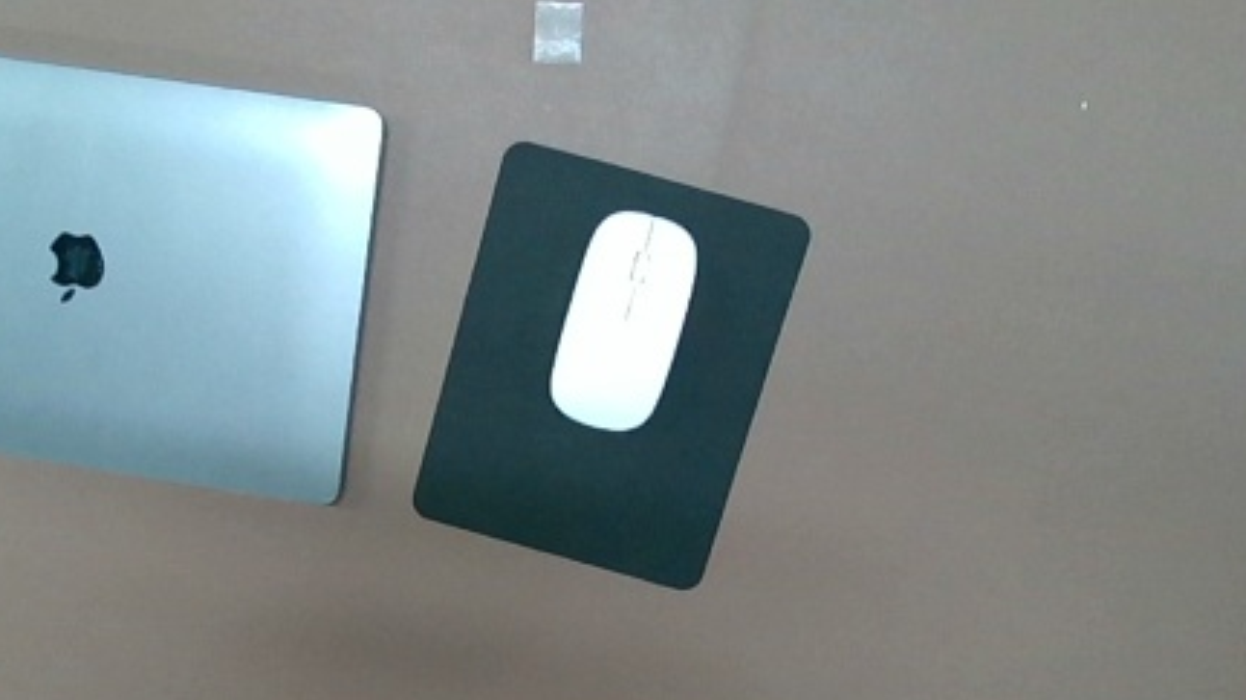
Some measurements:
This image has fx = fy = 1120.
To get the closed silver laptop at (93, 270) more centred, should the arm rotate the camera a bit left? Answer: Yes
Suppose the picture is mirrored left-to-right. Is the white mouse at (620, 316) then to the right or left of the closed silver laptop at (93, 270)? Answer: Left
